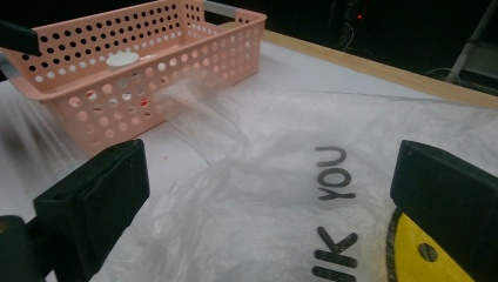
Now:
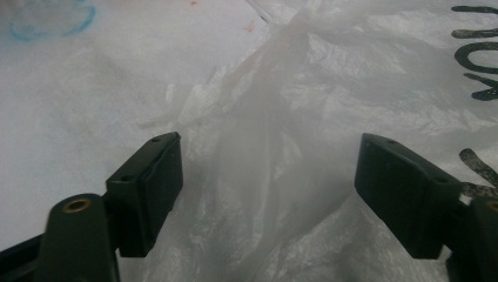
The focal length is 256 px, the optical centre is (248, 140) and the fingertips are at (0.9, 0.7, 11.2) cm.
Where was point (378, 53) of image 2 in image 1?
[273, 179]
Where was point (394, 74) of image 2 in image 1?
[280, 191]
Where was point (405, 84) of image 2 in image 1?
[286, 196]
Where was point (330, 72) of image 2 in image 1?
[242, 190]
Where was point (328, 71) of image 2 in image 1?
[240, 190]
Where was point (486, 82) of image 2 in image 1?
[328, 192]
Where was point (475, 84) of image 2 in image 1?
[321, 192]
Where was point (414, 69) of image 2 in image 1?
[292, 188]
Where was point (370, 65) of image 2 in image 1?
[267, 186]
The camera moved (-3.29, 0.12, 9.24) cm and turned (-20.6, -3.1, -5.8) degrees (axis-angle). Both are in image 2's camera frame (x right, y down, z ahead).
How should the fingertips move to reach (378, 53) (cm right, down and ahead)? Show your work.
In image 1: (273, 179)
Lens distortion: small
With the camera's turn undone = (273, 179) rotated by (20.6, 3.1, 5.8) degrees = (288, 89)
Parallax in x = 288 - 378 = -90 px
Pixels from centre = 288 - 248 = 40 px
Depth = (focal length * move right - pixels from centre * move ahead) / parallax = (256 * (-3.29) - 40 * 9.24) / (-90) = (-842.24 - 369.6) / (-90) = -1211.84 / (-90) = 13.5 cm
Right of the camera = (x - centre x) * depth / focal length = (378 - 248) * 13.5 / 256 = 6.9 cm
Down from the camera = (y - centre y) * depth / focal length = (53 - 140) * 13.5 / 256 = -4.6 cm
Offset = (right, down, depth) - fingertips = (6.9, -4.6, 13.5) - (0.9, 0.7, 11.2) = (6.0, -5.3, 2.3) cm
Between the fingers? no
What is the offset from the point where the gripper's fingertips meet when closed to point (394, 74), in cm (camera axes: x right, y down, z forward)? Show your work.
In image 1: (280, 191)
Lens distortion: small
With the camera's turn undone = (280, 191) rotated by (20.6, 3.1, 5.8) degrees = (293, 102)
Parallax in x = 293 - 394 = -101 px
Pixels from centre = 293 - 248 = 45 px
Depth = (focal length * move right - pixels from centre * move ahead) / parallax = (256 * (-3.29) - 45 * 9.24) / (-101) = (-842.24 - 415.8) / (-101) = -1258.04 / (-101) = 12.5 cm
Right of the camera = (x - centre x) * depth / focal length = (394 - 248) * 12.5 / 256 = 7.1 cm
Down from the camera = (y - centre y) * depth / focal length = (74 - 140) * 12.5 / 256 = -3.2 cm
Offset = (right, down, depth) - fingertips = (7.1, -3.2, 12.5) - (0.9, 0.7, 11.2) = (6.2, -3.9, 1.3) cm
Between the fingers? no
